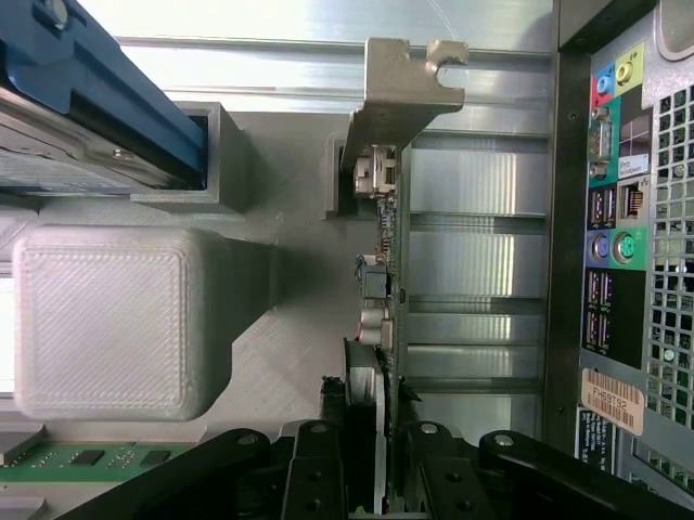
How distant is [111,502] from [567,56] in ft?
0.744

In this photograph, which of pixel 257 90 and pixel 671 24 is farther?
pixel 257 90

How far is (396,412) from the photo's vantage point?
0.124 metres

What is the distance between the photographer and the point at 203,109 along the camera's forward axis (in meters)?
0.157

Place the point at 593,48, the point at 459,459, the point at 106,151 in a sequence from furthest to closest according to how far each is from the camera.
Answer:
the point at 593,48 > the point at 106,151 > the point at 459,459

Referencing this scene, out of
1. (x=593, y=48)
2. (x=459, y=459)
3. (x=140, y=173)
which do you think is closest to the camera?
(x=459, y=459)

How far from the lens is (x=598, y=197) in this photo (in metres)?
0.183

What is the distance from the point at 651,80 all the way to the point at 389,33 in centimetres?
11.2

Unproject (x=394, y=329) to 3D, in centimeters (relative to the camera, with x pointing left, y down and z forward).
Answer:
(-1.5, 2.0, 13.4)

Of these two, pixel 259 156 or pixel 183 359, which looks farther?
pixel 259 156

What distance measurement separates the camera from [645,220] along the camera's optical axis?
15.6cm

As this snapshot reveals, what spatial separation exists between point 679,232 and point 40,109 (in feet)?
0.590

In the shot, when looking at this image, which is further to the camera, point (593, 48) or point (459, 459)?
point (593, 48)

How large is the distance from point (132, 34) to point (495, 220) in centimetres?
19.5

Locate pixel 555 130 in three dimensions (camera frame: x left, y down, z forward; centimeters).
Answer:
(-9.5, -6.1, 19.1)

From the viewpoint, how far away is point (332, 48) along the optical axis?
204 mm

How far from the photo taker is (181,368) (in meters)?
0.060

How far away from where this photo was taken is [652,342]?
0.152 metres

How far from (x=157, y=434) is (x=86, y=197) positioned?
4.55 inches

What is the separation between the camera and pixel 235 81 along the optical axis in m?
0.203

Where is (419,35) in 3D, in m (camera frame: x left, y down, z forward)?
(-0.035, -0.111, 0.205)

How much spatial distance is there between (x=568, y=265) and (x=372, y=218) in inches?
3.61

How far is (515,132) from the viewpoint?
0.208 metres
